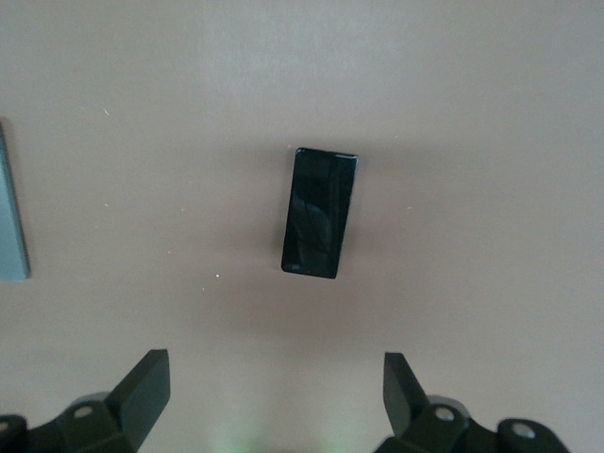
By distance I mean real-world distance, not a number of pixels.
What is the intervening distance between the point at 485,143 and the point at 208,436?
0.590 metres

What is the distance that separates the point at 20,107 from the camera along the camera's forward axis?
16.35 inches

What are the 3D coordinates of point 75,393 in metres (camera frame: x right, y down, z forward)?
(-0.355, 0.256, 0.560)

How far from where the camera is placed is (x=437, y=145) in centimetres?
42.0

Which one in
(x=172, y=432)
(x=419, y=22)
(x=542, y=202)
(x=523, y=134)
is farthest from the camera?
(x=172, y=432)

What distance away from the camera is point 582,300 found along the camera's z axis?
483 mm

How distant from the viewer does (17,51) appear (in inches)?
15.59

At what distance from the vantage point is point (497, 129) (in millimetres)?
412

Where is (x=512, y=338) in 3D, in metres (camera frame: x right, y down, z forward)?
(0.291, 0.154, 0.506)

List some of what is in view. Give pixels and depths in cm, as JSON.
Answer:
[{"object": "laptop", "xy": [10, 208], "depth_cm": 44.7}]

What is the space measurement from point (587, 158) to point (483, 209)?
0.416ft

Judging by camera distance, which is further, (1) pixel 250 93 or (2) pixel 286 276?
(2) pixel 286 276

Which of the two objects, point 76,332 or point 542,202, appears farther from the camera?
point 76,332

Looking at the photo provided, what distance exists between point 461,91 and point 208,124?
285 mm

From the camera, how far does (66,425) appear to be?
99 mm

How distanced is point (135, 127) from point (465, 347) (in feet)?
1.706

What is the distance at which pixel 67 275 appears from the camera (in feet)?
1.601

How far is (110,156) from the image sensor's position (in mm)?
432
